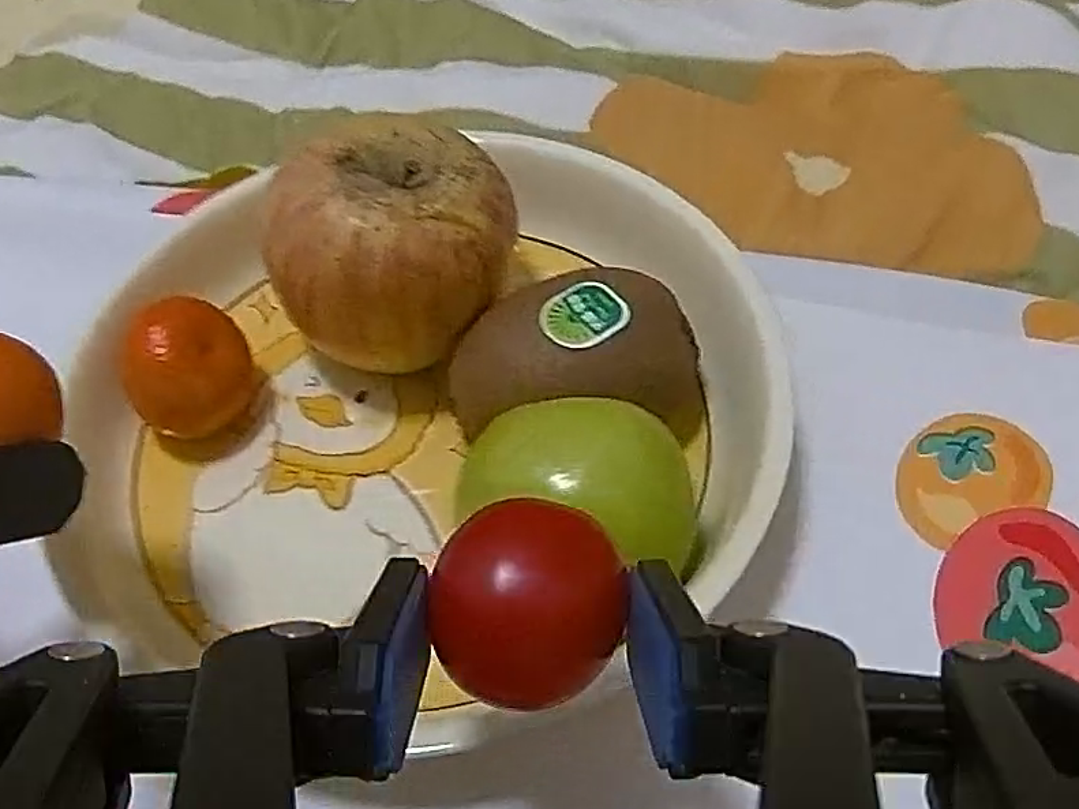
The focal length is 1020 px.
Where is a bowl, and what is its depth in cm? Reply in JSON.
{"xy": [266, 523], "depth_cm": 26.4}
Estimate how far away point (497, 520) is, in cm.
13.9
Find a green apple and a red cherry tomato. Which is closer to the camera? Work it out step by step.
Green apple: at (599, 454), depth ≈ 21.3 cm
Red cherry tomato: at (531, 584), depth ≈ 13.1 cm
Comparison: 13.1 < 21.3
Closer: red cherry tomato
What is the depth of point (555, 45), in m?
0.707
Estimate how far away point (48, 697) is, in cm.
8.1
